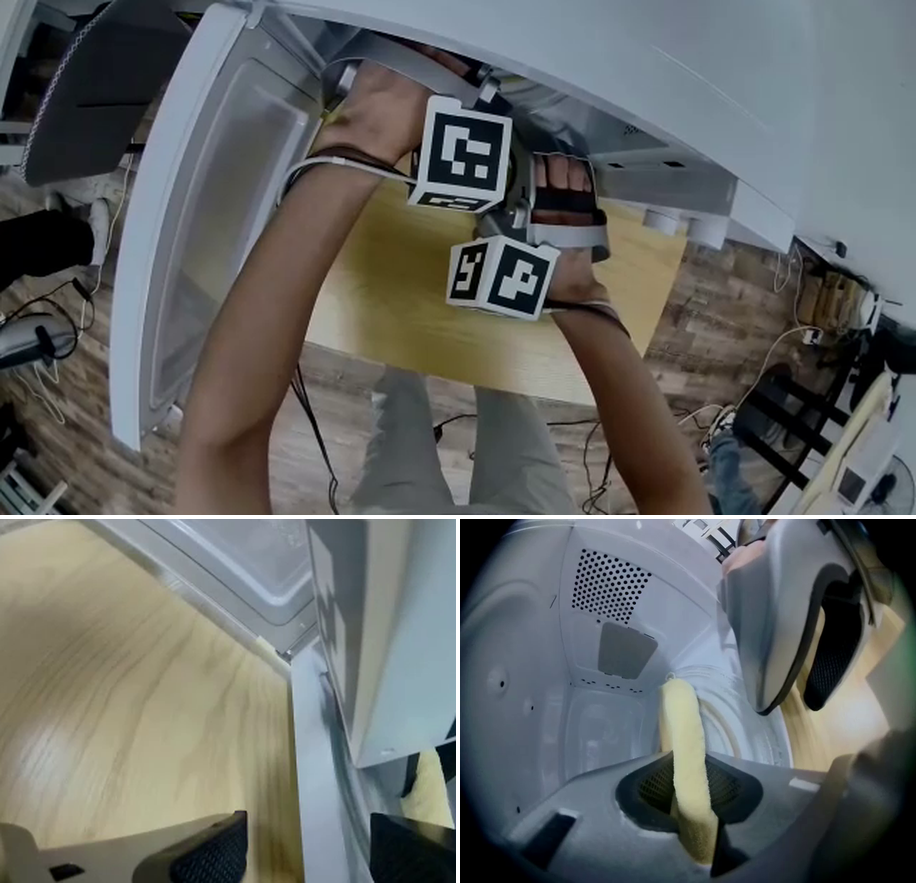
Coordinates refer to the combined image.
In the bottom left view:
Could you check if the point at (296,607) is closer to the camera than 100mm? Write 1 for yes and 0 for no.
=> 0
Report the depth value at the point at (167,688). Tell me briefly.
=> From the viewpoint of this photo, the point at (167,688) is 5.6in away.
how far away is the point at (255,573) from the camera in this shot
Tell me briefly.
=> The distance from the camera to the point at (255,573) is 7.5in.
